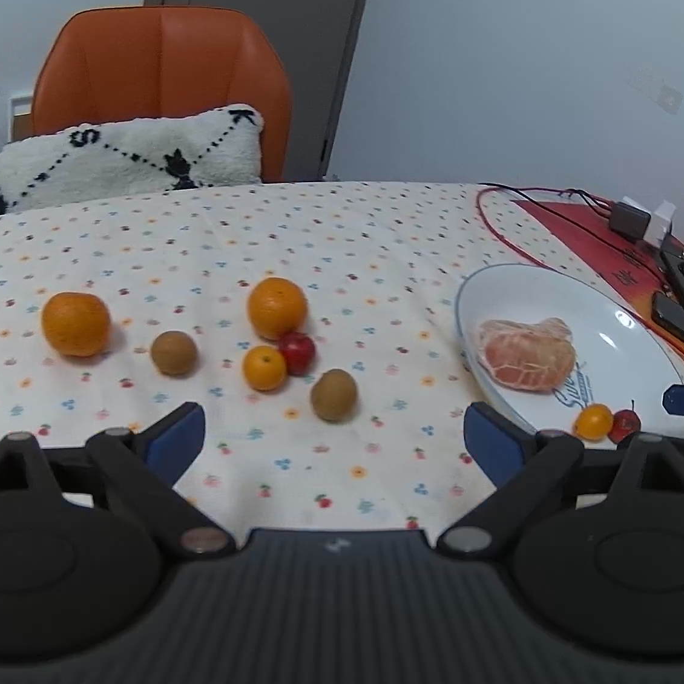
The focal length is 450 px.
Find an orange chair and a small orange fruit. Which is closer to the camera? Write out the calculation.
Orange chair: at (161, 85), depth ≈ 72.6 cm
Small orange fruit: at (265, 368), depth ≈ 24.5 cm
Comparison: 24.5 < 72.6
Closer to the camera: small orange fruit
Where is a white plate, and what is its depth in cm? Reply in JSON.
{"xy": [631, 325], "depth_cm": 33.5}
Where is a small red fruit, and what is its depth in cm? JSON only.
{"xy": [625, 424], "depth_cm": 25.3}
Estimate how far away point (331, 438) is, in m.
0.239
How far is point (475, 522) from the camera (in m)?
0.065
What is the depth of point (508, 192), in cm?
63.1
